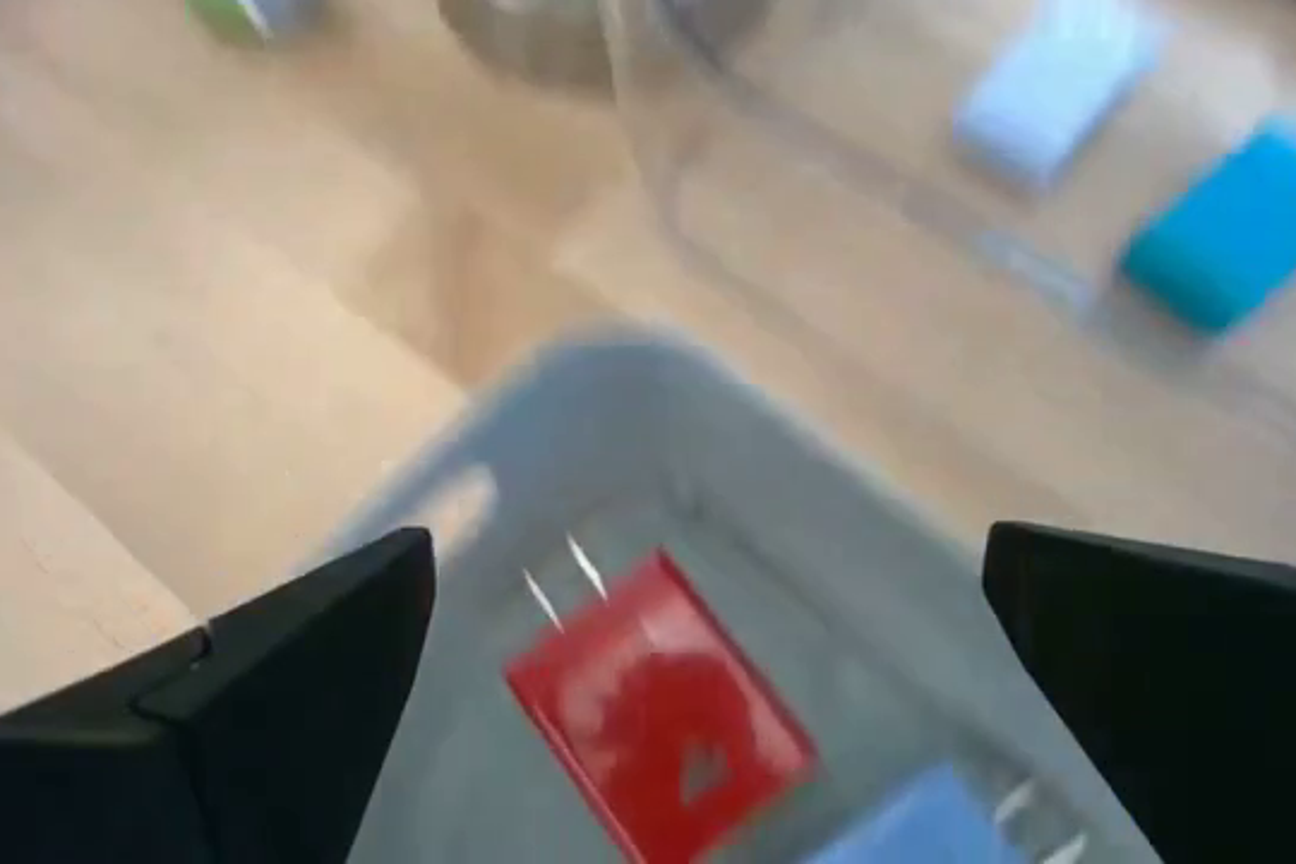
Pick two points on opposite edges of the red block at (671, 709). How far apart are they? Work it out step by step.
Real span ≈ 4.3 cm
Edge pixels: (577, 781), (741, 656)
Apparent span = sqrt((741 - 577)^2 + (781 - 656)^2) = 206 px
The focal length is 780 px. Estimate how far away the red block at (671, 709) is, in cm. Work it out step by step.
Distance from the camera = focal length * real span / apparent span = 780 * 4.3 / 206 = 16.3 cm
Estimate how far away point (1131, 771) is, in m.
0.083
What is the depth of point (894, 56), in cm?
27.0
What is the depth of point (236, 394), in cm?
23.2
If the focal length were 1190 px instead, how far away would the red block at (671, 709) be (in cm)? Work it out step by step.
Distance from the camera = focal length * real span / apparent span = 1190 * 4.3 / 206 = 24.8 cm
